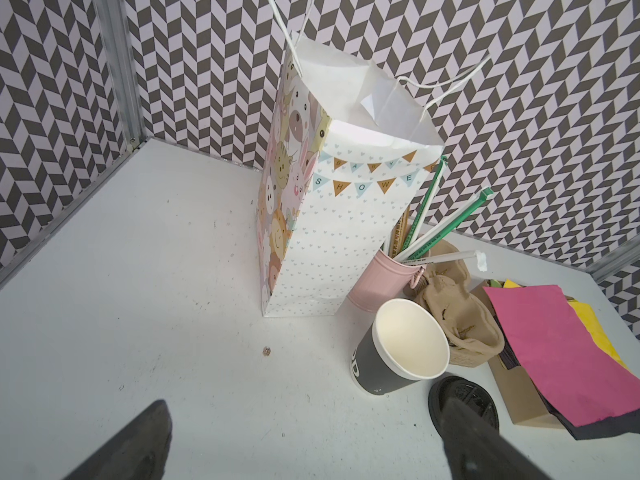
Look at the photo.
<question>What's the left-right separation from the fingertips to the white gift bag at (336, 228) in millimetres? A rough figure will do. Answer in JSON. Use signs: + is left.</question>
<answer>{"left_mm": -42}</answer>
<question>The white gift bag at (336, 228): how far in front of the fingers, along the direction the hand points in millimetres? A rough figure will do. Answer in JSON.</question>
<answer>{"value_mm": 206}</answer>
